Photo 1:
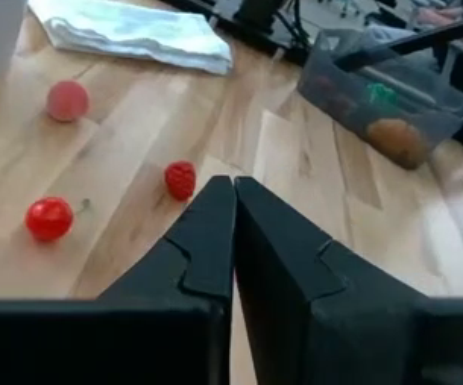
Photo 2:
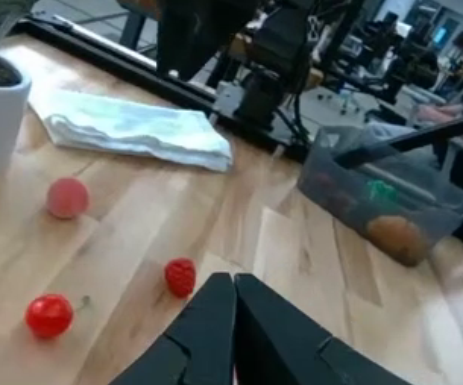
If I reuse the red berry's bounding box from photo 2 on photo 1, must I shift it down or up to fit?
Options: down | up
up
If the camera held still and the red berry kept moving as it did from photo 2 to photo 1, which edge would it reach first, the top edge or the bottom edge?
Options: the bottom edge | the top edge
the top edge
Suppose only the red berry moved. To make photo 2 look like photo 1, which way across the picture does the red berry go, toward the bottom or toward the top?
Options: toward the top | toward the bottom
toward the top
